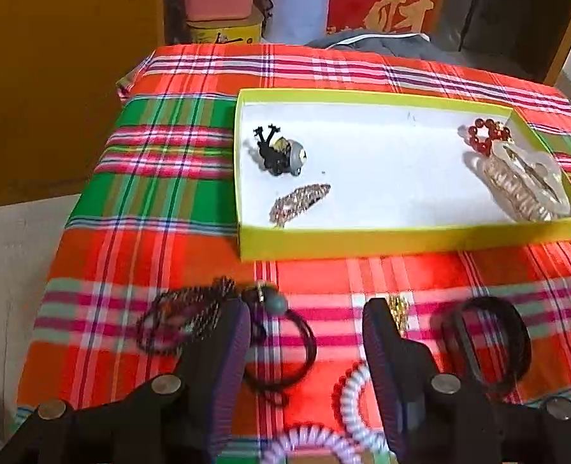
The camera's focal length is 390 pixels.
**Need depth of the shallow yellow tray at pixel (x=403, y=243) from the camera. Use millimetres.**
240 mm

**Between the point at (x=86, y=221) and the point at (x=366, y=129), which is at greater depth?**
The point at (x=366, y=129)

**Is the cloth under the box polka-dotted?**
No, it's plaid.

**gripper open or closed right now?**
The gripper is open, with a gap between its two fingers.

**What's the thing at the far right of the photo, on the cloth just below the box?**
A thick black band, likely a hair tie.

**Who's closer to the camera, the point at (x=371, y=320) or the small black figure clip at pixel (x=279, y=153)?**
The point at (x=371, y=320)

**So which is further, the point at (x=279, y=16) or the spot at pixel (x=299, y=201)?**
The point at (x=279, y=16)

